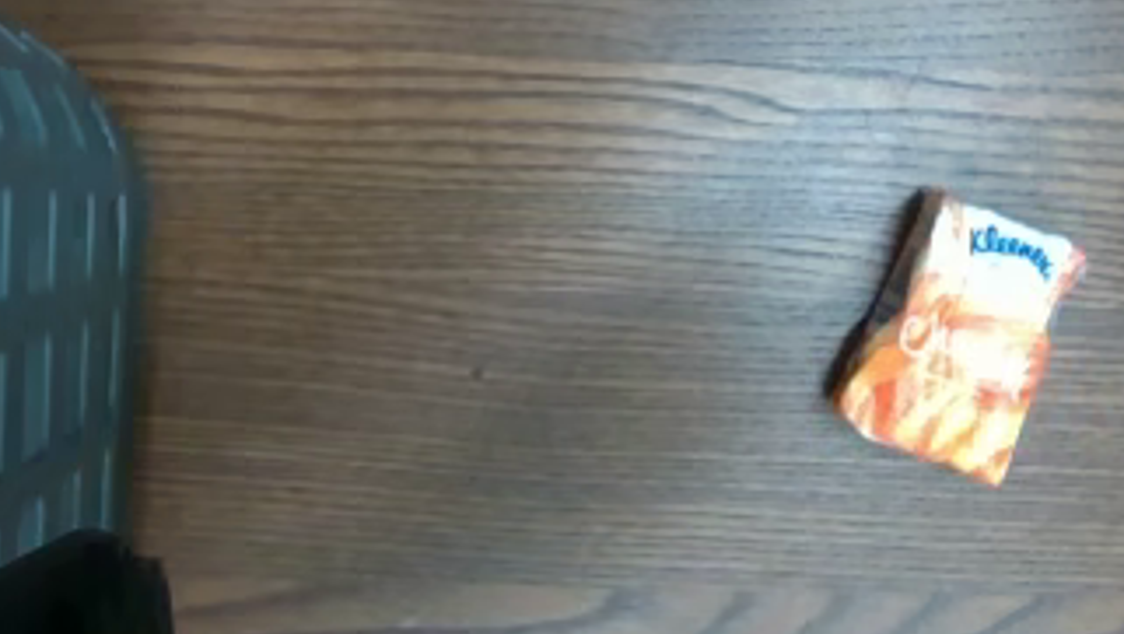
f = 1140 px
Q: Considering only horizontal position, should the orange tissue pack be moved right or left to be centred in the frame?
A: left
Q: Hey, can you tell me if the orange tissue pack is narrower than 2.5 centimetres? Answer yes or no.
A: no
